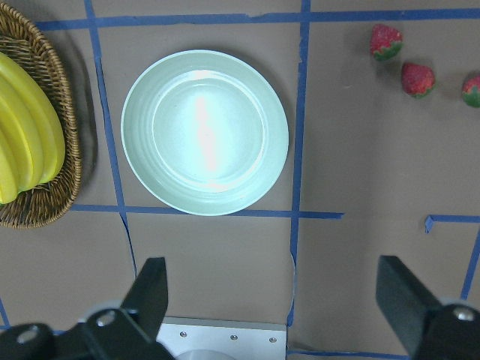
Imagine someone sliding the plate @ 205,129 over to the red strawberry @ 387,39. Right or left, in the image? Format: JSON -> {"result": "right"}
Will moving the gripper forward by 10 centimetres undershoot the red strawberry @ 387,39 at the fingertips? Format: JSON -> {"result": true}
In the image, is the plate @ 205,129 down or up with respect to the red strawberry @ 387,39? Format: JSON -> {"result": "down"}
